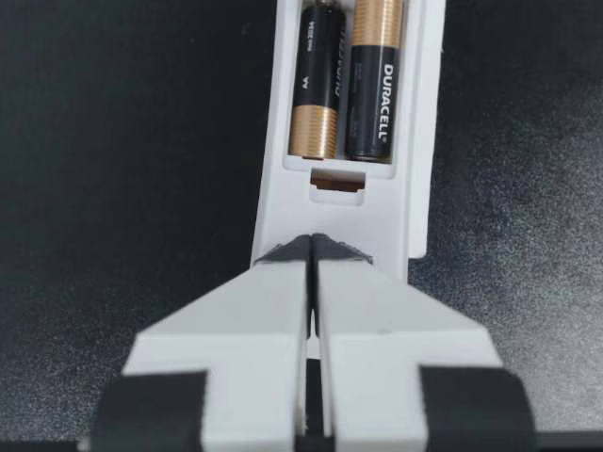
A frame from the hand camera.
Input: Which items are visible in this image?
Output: The image shows a white device holding two batteries, a dark surface, and the black and white jaws of a gripper.
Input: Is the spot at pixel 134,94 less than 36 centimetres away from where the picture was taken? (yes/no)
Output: yes
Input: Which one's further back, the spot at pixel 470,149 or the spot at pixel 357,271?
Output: the spot at pixel 470,149
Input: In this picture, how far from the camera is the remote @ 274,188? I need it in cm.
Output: about 16.9 centimetres
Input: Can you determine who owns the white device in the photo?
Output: The photo cannot tell.
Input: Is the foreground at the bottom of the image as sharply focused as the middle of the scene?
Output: No, the foreground at the bottom appears more blurred than the middle of the scene.
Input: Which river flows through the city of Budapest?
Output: The Danube.
